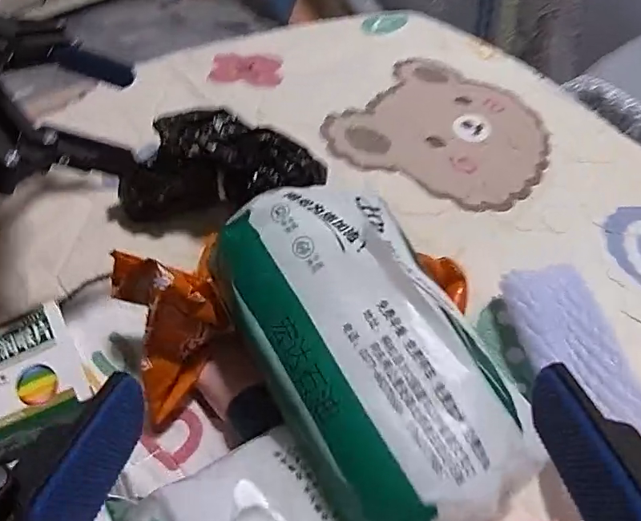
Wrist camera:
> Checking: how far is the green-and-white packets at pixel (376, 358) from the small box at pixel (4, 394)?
About 7.3 in
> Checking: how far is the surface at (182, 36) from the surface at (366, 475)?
About 80.9 in
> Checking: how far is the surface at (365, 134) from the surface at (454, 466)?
About 12.7 in
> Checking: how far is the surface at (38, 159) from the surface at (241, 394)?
About 5.7 in
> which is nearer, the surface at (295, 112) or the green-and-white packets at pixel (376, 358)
The green-and-white packets at pixel (376, 358)
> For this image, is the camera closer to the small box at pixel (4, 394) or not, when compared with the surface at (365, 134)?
Yes
